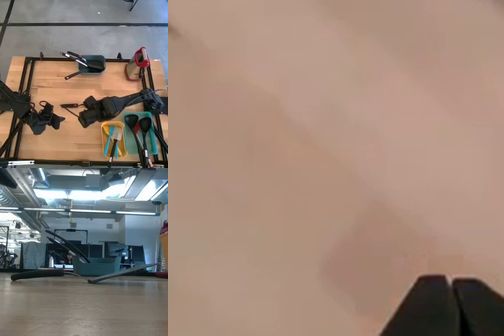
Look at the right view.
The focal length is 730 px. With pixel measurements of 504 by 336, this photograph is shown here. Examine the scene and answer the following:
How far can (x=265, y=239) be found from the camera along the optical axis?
0.32 m

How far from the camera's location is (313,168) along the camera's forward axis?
318 millimetres

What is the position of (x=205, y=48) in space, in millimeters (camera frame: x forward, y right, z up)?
(326, -56, 52)

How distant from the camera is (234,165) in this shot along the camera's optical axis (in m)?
0.32

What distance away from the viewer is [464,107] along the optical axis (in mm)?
308

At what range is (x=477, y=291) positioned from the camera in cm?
9.7

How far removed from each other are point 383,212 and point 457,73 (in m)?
0.07

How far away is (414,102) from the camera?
1.021ft

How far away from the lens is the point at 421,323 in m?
0.09

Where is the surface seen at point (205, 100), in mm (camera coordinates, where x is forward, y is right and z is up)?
(326, -56, 29)

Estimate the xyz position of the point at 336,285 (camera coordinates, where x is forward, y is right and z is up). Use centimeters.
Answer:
(31.6, 0.1, -5.1)

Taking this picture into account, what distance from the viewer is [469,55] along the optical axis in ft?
1.01

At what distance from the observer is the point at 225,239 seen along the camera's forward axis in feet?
1.06
